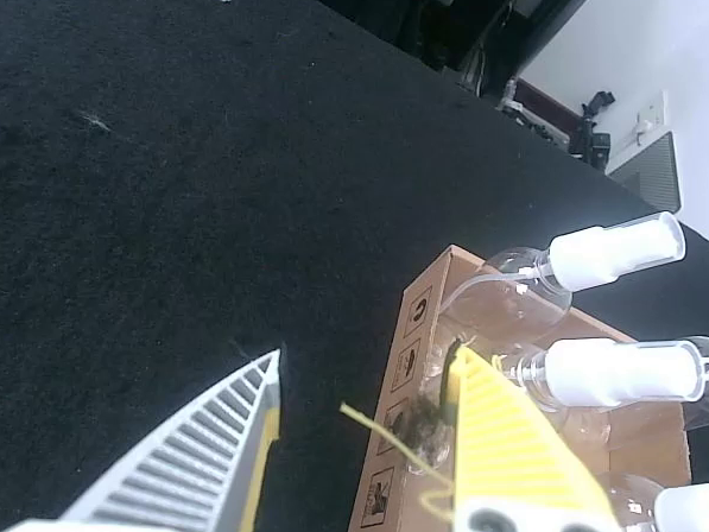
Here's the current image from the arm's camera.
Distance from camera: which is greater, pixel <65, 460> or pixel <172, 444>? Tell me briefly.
Pixel <65, 460> is more distant.
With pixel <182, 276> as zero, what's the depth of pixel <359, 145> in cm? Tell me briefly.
Estimated 8.2 cm.
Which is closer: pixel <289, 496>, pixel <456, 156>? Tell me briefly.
Looks like pixel <289, 496>.
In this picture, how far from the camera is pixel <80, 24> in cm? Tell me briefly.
Roughly 28.8 cm.
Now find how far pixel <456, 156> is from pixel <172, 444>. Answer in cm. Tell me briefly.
Around 31.9 cm, point to point.
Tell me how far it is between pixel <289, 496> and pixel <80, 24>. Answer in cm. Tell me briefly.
26.4 cm or so.
